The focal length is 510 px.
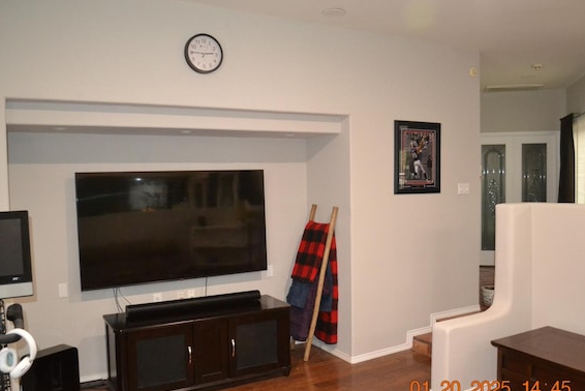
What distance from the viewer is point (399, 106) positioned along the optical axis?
14.7 ft

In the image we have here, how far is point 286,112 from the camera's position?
13.0ft

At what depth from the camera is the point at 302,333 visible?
4459mm

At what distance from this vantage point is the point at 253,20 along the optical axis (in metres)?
3.78

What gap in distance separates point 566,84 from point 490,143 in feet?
4.23

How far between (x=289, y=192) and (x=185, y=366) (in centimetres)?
179

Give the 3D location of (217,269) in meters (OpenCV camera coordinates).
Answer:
(-0.61, 0.60, 4.20)

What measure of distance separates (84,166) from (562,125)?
6.19 meters

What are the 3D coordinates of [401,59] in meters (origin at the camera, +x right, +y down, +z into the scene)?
(0.96, -1.19, 4.49)

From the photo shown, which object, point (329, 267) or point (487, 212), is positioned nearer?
point (329, 267)

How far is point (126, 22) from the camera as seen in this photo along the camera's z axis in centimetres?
336

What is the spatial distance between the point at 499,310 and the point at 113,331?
2.73 metres

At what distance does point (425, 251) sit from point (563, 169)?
3.32 metres

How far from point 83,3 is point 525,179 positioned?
6546 millimetres

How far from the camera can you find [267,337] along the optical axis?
3.99m

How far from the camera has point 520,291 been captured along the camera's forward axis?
3717mm

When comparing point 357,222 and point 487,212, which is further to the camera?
point 487,212

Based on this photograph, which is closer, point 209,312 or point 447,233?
point 209,312

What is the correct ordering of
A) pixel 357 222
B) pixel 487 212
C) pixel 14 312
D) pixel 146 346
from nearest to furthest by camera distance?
pixel 14 312, pixel 146 346, pixel 357 222, pixel 487 212

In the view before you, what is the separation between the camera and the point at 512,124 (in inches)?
299

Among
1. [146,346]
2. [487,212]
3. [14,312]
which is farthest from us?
[487,212]

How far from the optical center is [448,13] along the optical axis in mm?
3862

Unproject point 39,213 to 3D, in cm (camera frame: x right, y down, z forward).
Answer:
(-183, 13, 376)
